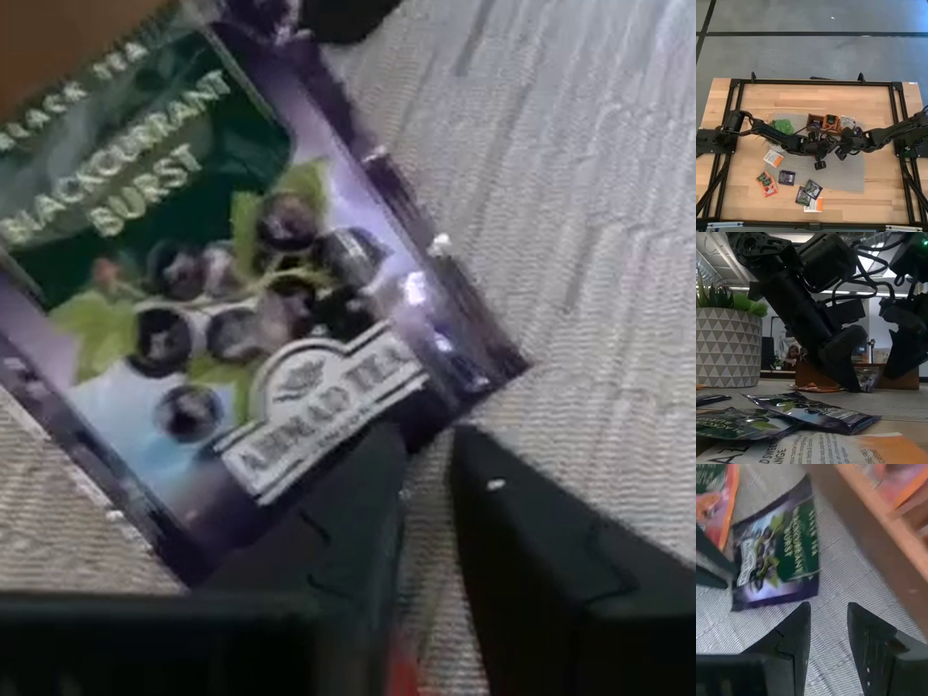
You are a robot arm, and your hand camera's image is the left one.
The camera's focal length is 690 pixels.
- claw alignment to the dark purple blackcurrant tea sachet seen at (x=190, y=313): 3 cm left and 2 cm up
